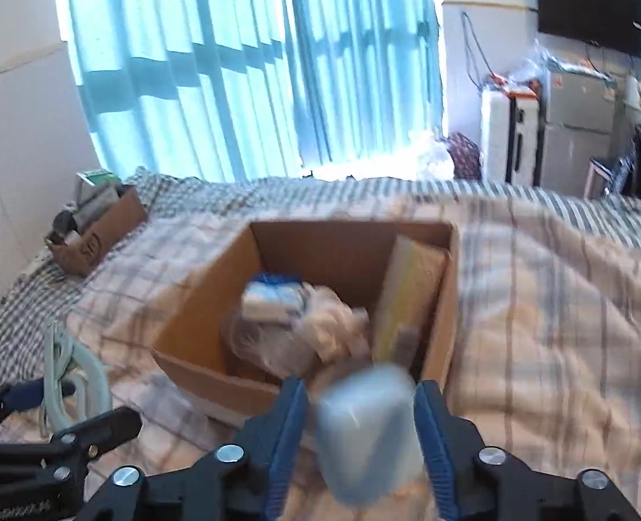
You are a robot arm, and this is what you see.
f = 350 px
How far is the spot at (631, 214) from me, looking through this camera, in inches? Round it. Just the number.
16

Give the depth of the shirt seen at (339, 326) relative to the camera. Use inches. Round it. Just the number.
Not in this picture.

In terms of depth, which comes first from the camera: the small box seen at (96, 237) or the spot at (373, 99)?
small box seen at (96, 237)

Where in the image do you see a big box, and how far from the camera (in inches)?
(303, 312), 12 inches

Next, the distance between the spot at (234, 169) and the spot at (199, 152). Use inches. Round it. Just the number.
12

